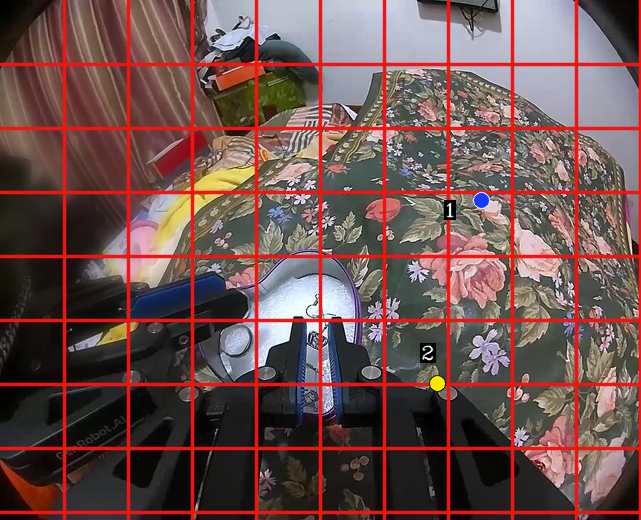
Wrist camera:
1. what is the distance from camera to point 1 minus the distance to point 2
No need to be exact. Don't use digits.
fifty-one millimetres
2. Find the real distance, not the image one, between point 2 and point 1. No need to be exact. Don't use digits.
one hundred forty-eight millimetres
